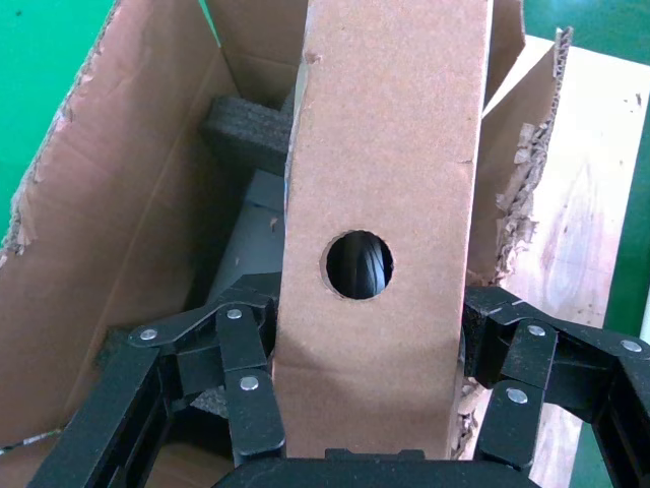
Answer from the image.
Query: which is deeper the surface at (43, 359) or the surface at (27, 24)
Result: the surface at (27, 24)
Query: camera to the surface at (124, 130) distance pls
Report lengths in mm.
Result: 352 millimeters
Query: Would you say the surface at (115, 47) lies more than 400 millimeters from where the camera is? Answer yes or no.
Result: no
